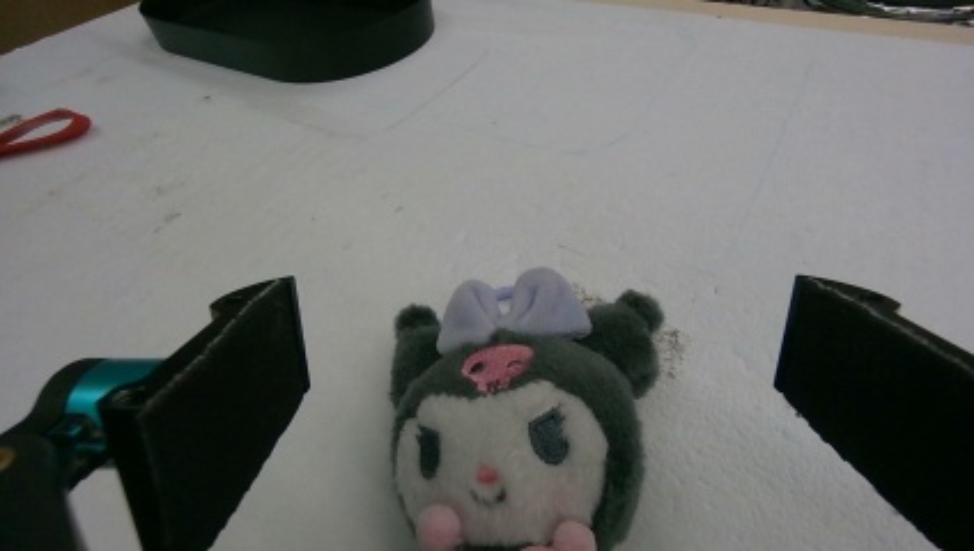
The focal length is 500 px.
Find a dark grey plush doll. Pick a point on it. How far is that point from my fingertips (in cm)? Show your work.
Where the fingertips would meet: pixel (525, 304), depth ≈ 11.2 cm
Dark grey plush doll: pixel (518, 418), depth ≈ 10.9 cm
Forward = object depth - fingertip depth = 10.9 - 11.2 = -0.3 cm
Right of the fingertips ≈ -0.2 cm
Down from the fingertips ≈ 2.5 cm
Straight-line distance = √(forward² + right² + down²) = √((-0.3)² + (-0.2)² + 2.5²) = 2.5 cm
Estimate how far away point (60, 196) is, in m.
0.296
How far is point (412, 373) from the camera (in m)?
0.150
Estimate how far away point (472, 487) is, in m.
0.105
